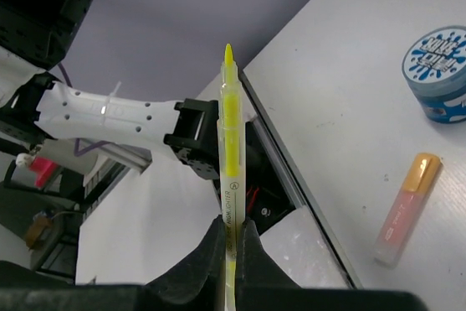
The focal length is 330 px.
Query: How broad is the orange marker @ (407, 209)? Say it as you would aloud.
Result: One inch
Query: Check the length of the orange marker @ (407, 209). Say it as you would aloud.
Result: Five inches
Query: Can you measure the yellow marker @ (228, 137) to the orange marker @ (407, 209)? Say it as you would aloud.
Result: Eleven inches
Query: What's the range from the camera to the yellow marker @ (228, 137)? Say it as you would aloud.
Result: Four inches
Query: Give the depth of the orange marker @ (407, 209) relative to the camera. Say it as you would aloud.
Result: Thirteen inches
